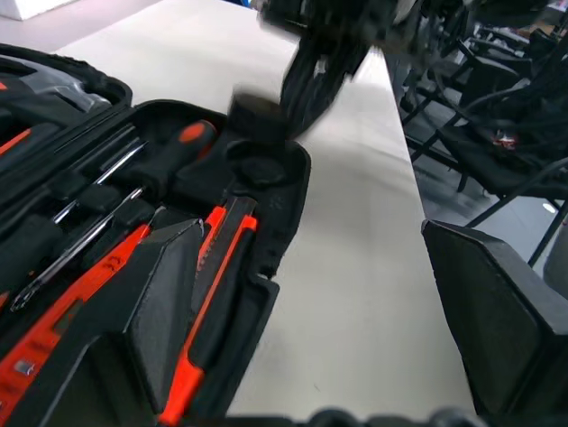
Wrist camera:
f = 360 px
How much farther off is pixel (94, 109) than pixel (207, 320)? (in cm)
7.7
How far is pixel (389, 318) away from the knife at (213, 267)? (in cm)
9.9
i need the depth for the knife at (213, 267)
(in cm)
18.0
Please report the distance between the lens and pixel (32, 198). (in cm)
17.4
